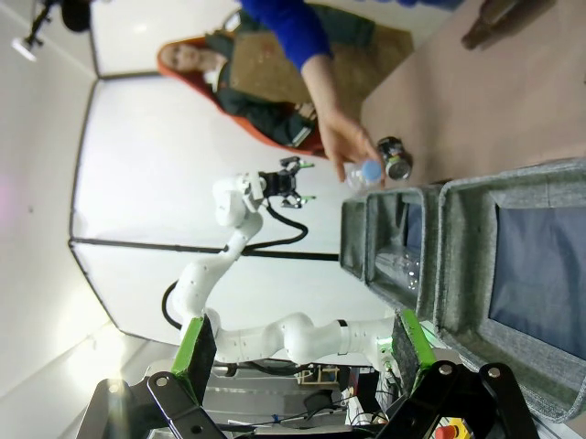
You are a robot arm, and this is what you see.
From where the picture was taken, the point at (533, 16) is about 28.9 cm away.
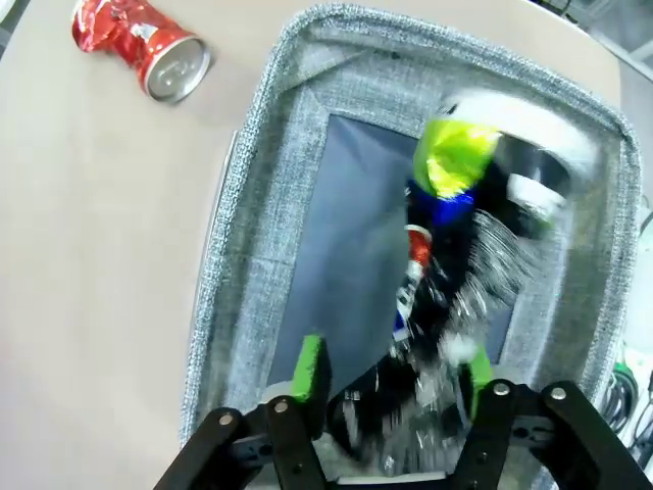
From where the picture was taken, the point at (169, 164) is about 23.9 cm away.
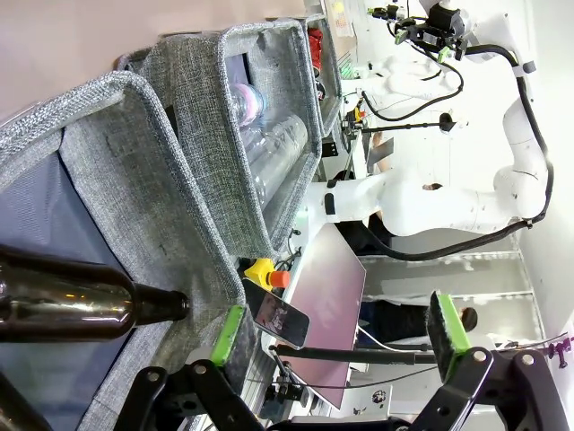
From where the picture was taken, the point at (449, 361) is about 9.5 cm away.
